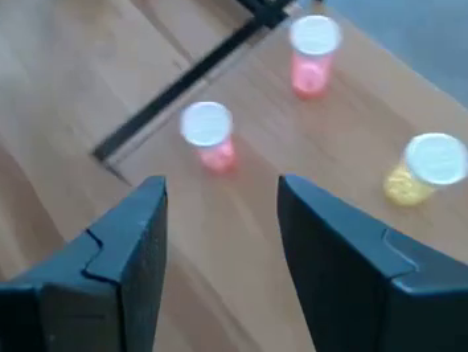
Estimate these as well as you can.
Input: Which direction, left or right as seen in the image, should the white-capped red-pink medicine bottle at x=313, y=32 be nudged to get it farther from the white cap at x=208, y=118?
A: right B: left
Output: A
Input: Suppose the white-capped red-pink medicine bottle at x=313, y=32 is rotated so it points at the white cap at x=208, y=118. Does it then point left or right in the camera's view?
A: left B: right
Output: A
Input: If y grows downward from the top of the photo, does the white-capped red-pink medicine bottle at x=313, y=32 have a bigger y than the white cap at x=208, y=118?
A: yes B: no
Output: B
